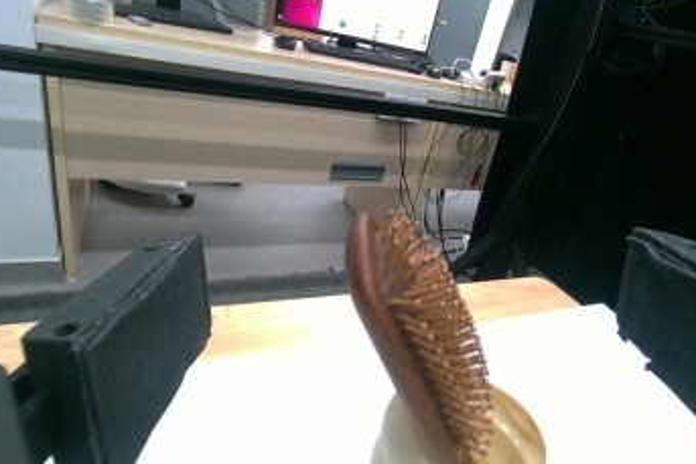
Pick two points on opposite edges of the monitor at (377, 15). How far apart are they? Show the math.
True span: about 61.7 cm
Endpoints: (274, 15), (435, 15)
Span in the image = 435 - 274 = 161 px
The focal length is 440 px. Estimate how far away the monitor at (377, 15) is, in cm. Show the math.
Depth = focal length * true span / span in the image = 440 * 61.7 / 161 = 168.6 cm
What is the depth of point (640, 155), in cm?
133.1
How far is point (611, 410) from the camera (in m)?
0.427
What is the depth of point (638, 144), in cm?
133.4
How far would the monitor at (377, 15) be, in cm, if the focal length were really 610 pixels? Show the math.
Depth = focal length * true span / span in the image = 610 * 61.7 / 161 = 233.8 cm
